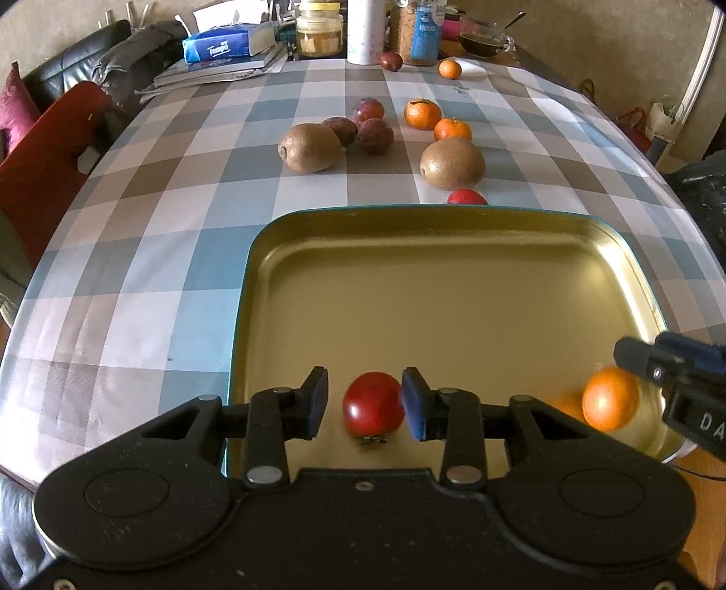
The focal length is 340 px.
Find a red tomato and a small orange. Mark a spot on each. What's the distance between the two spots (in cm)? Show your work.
Red tomato: pixel (374, 412), depth: about 16.1 cm
Small orange: pixel (611, 396), depth: about 15.5 cm
Offset in the image plane: about 14.1 cm
Depth offset = 16.1 - 15.5 = 0.6 cm
Straight-line distance = sqrt(offset in the image plane^2 + depth offset^2) = sqrt(14.1^2 + 0.6^2) = 14.1 cm
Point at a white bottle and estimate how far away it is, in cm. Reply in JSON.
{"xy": [366, 15], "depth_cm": 41.6}
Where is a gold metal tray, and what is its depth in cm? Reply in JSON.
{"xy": [502, 304], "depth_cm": 23.2}
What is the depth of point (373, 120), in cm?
30.9
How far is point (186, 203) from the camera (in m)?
0.28
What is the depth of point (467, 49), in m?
0.53
